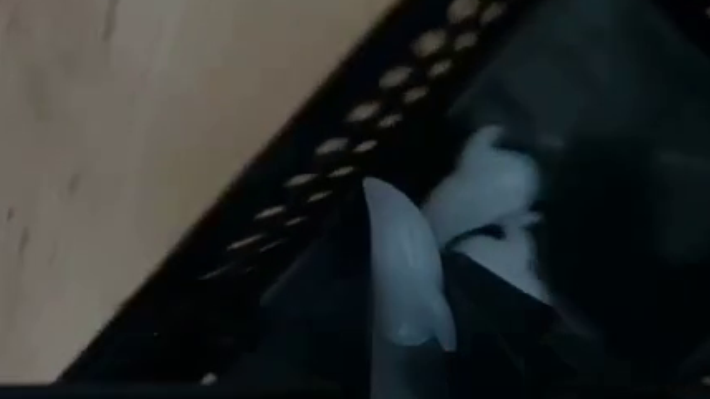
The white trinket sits ten centimetres from the camera.
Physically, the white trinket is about three centimetres in length.
